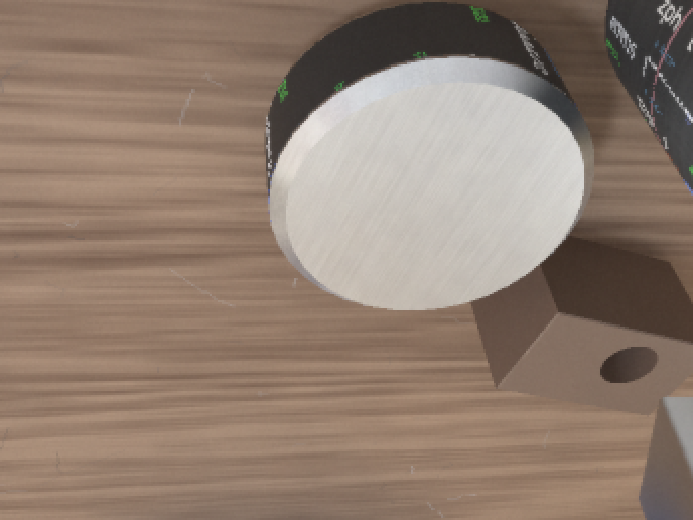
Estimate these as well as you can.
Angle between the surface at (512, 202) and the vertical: 90°
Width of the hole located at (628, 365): 18 millimetres
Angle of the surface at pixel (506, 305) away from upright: 0°
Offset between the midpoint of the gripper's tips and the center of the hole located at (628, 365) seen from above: 165 millimetres
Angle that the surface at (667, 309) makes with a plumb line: 0°
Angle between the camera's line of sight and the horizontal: 44°
